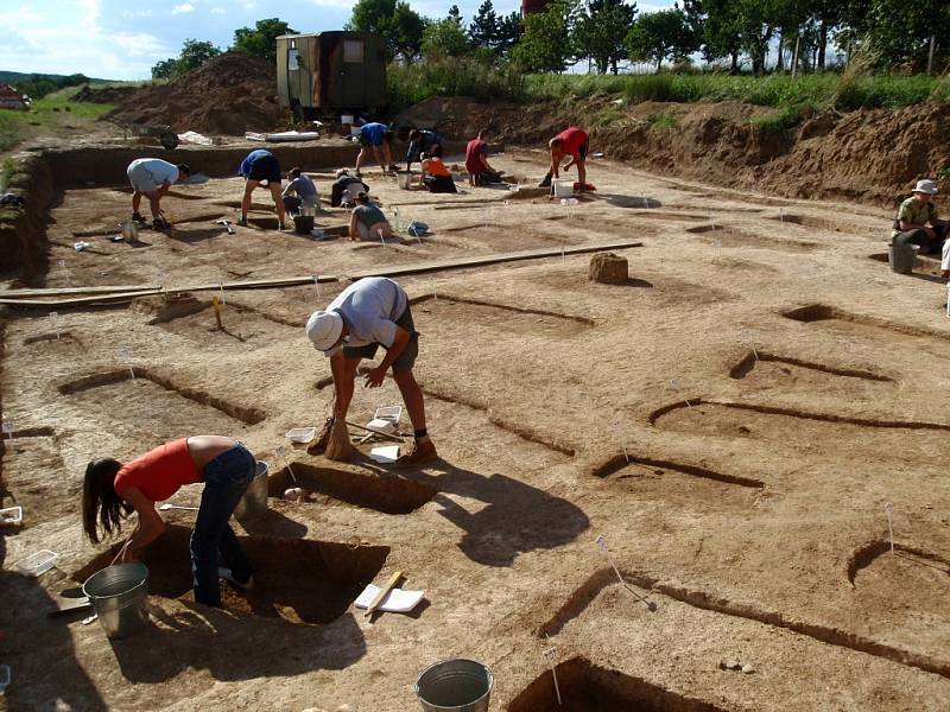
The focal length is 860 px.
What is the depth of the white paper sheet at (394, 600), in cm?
406.6
